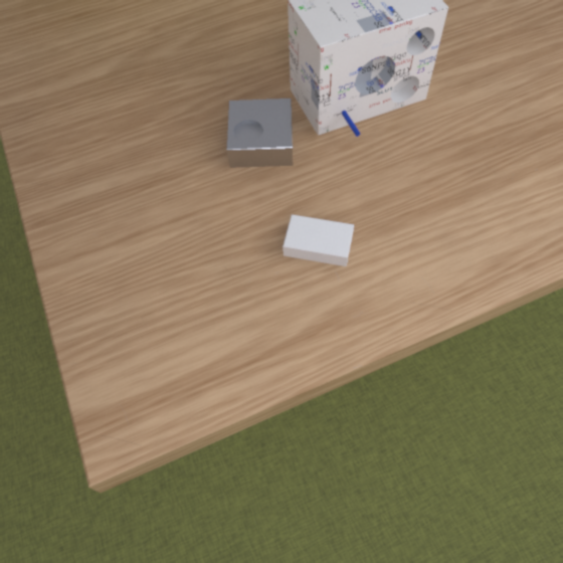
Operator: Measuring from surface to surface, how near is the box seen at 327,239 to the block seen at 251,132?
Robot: 69 mm
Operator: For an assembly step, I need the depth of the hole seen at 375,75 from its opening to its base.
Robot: 16 mm
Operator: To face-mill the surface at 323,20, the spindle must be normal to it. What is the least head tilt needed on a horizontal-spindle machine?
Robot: 90 deg
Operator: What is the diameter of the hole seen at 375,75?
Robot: 41 mm
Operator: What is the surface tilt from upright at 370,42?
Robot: 0 deg
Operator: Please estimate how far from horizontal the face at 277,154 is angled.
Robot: 90 deg
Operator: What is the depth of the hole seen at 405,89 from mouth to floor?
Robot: 15 mm
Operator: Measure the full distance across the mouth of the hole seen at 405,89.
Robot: 31 mm
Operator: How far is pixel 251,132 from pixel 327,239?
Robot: 138 mm
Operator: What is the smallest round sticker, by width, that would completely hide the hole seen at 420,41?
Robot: 28 mm
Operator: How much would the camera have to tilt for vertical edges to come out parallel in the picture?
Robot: 61 deg
